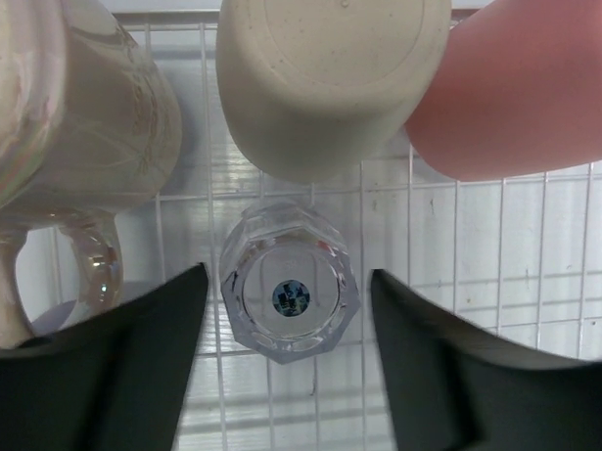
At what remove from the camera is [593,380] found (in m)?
0.04

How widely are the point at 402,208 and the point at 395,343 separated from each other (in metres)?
0.16

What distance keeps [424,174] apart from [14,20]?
22.2 centimetres

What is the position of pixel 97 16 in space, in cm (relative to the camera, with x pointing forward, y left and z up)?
(10.4, 5.5, 5.7)

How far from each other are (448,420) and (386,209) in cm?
18.9

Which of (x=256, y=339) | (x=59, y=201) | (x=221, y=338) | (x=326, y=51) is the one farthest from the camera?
(x=221, y=338)

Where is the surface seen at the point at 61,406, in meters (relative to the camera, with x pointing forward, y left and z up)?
(0.060, 0.038, -0.029)

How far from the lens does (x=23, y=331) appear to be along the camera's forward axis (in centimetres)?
10.1

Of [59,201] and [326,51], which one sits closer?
[326,51]

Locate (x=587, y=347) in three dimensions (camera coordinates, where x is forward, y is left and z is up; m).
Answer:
(0.274, -0.209, -0.089)

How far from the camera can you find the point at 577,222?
0.26 meters

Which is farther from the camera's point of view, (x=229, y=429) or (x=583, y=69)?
(x=229, y=429)

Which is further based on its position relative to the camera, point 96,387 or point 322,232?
point 322,232

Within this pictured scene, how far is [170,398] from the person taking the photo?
0.11 m

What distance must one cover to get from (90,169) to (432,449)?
0.11m

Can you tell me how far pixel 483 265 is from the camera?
26.0cm

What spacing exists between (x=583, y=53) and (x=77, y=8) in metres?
0.13

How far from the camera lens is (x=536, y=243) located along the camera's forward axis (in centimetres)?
26.2

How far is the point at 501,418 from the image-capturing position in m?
0.06

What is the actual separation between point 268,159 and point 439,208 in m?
0.15

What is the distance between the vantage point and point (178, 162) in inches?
9.12

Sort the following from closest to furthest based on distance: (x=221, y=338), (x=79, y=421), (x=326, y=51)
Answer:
(x=79, y=421) < (x=326, y=51) < (x=221, y=338)

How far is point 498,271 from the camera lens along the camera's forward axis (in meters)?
0.26
